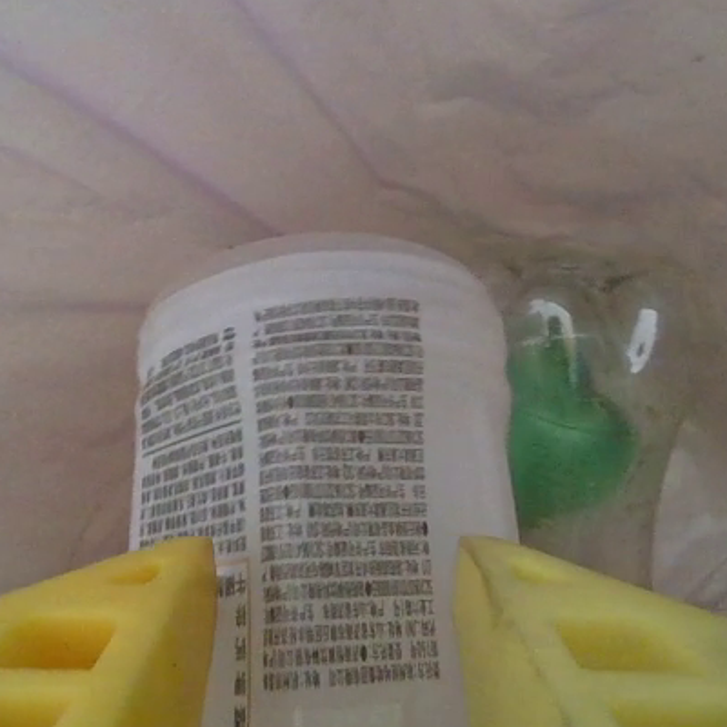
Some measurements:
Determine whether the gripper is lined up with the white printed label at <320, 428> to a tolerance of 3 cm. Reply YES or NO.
YES.

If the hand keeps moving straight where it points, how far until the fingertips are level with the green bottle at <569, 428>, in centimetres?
6.4 cm.

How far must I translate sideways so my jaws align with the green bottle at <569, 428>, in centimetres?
5.3 cm to the right.

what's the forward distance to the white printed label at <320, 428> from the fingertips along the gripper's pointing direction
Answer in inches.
0.4 in.

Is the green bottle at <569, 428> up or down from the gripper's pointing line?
Down.

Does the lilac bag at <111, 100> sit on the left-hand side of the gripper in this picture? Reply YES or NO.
YES.

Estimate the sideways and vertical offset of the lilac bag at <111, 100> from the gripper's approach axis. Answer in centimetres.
3.6 cm to the left; 5.2 cm up.

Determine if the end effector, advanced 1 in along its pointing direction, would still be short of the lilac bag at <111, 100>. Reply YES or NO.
YES.

